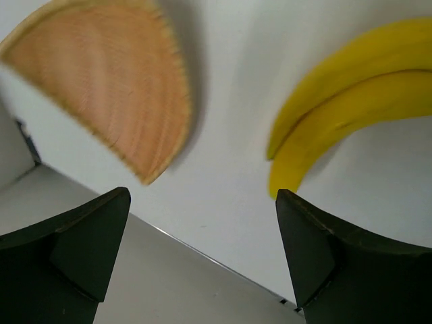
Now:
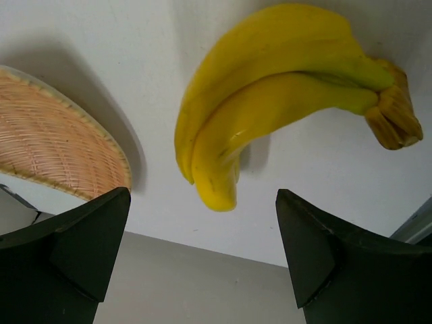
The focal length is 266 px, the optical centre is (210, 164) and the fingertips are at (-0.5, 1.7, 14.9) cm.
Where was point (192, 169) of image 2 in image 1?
[284, 143]
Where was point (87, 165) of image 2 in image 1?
[137, 123]
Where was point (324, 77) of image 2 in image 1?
out of view
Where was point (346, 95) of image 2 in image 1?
out of view
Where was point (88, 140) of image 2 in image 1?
[155, 97]
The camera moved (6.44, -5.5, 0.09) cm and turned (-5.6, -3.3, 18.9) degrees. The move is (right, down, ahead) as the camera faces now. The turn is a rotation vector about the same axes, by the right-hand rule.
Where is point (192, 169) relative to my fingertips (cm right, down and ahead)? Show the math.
Same point in image 1: (284, 143)
Lens distortion: small
Without the rotation = (284, 143) rotated by (5.6, 3.3, -18.9) degrees = (286, 90)
Parallax in x = 286 − 192 = 94 px
Pixels from centre = 286 − 210 = 76 px
Depth = (focal length × move right − pixels from centre × move ahead) ÷ parallax = (266 × 6.44 − 76 × 0.09) ÷ 94 = (1713.04 − 6.84) ÷ 94 = 1706.2 ÷ 94 = 18.2 cm
Right of the camera = (x − centre x) × depth ÷ focal length = (192 − 210) × 18.2 ÷ 266 = -1.2 cm
Down from the camera = (y − centre y) × depth ÷ focal length = (169 − 164) × 18.2 ÷ 266 = 0.3 cm
Offset = (right, down, depth) − fingertips = (-1.2, 0.3, 18.2) − (-0.5, 1.7, 14.9) = (-0.7, -1.4, 3.3) cm
Would the fingertips close on that exact spot? no
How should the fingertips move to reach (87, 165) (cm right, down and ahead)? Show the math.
Same point in image 1: (137, 123)
Lens distortion: small
Without the rotation = (137, 123) rotated by (5.6, 3.3, -18.9) degrees = (138, 121)
Parallax in x = 138 − 87 = 51 px
Pixels from centre = 138 − 210 = -72 px
Depth = (focal length × move right − pixels from centre × move ahead) ÷ parallax = (266 × 6.44 − (-72) × 0.09) ÷ 51 = (1713.04 − (-6.48)) ÷ 51 = 1719.52 ÷ 51 = 33.7 cm
Right of the camera ≈ -15.8 cm
Down from the camera ≈ 0.1 cm
Offset = (right, down, depth) − fingertips = (-15.8, 0.1, 33.7) − (-0.5, 1.7, 14.9) = (-15.3, -1.6, 18.8) cm
Would the fingertips close on that exact spot? no
